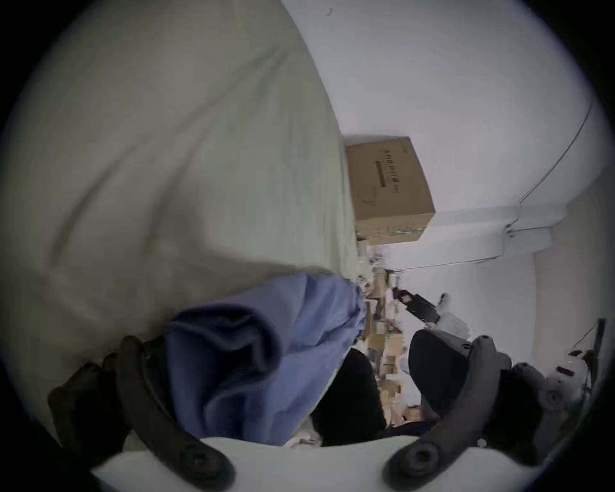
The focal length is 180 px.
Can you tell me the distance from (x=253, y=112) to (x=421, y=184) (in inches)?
42.38

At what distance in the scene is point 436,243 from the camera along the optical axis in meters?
2.51

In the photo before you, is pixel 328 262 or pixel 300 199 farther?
pixel 328 262

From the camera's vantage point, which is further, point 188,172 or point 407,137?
point 407,137

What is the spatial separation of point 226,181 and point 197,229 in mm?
46

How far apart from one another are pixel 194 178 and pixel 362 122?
122.7cm

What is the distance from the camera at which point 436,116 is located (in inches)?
31.07

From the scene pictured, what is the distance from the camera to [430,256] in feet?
8.85

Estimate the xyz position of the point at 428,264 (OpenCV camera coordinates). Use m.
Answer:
(2.192, 0.313, 2.837)

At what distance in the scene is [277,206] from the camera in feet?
0.62

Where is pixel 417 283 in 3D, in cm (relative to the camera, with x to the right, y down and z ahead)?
(201.4, 66.8, 291.3)

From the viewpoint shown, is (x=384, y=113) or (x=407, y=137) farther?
(x=407, y=137)

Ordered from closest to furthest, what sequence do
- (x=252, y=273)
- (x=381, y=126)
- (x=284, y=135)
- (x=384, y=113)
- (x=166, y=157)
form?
(x=166, y=157), (x=252, y=273), (x=284, y=135), (x=384, y=113), (x=381, y=126)

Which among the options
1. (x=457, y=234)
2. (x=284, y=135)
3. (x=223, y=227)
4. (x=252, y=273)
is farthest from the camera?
(x=457, y=234)

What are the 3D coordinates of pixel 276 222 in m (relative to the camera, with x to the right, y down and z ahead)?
(-0.032, -0.025, 0.186)

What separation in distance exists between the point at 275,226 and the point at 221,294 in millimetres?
94

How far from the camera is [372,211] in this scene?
0.98 meters

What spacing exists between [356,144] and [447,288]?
10.109 ft

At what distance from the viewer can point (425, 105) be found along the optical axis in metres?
0.74

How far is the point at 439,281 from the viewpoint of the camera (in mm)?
2758

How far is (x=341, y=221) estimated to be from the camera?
574 millimetres

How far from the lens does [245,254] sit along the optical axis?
5.35 inches

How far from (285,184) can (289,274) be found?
0.357 feet
